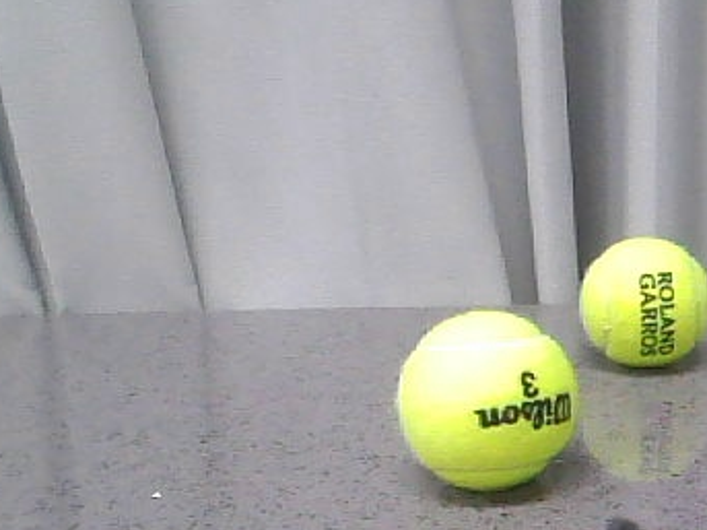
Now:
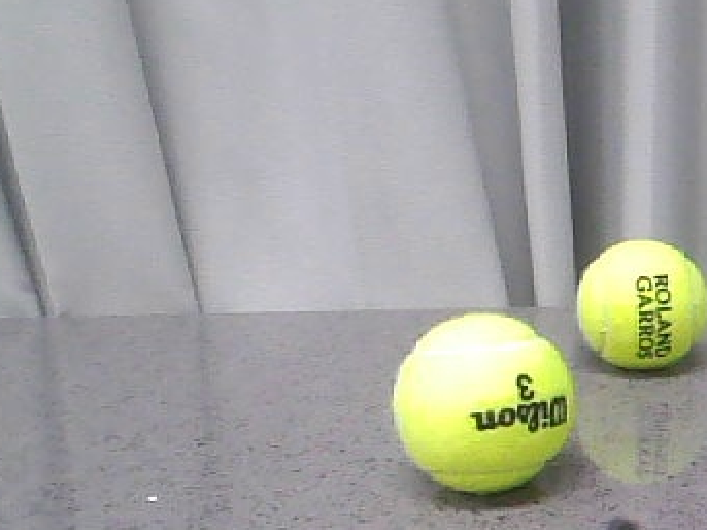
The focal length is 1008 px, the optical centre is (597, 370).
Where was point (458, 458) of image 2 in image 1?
[461, 456]
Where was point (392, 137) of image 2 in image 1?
[395, 134]
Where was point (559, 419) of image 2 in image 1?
[563, 417]
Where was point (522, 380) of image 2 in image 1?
[526, 377]
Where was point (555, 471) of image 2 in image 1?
[559, 468]
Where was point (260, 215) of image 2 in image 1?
[263, 212]
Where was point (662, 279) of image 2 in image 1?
[666, 276]
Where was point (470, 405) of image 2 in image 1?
[474, 402]
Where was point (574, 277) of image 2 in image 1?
[577, 274]
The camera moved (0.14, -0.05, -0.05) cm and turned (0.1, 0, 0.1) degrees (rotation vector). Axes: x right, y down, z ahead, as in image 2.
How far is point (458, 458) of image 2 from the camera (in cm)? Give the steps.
Same point in image 1: (461, 456)
Lens distortion: small
Without the rotation = (461, 456) rotated by (-0.1, 0, -0.1) degrees = (461, 458)
Disparity in x = 461 − 458 = 3 px, too small to triangulate
Depth by eye ≈ 36.6 cm
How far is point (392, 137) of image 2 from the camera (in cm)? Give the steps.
Same point in image 1: (395, 134)
Lens distortion: small
Without the rotation = (395, 134) rotated by (-0.1, 0, -0.1) degrees = (395, 136)
Disparity in x = 395 − 392 = 3 px, too small to triangulate
Depth by eye ≈ 62.9 cm
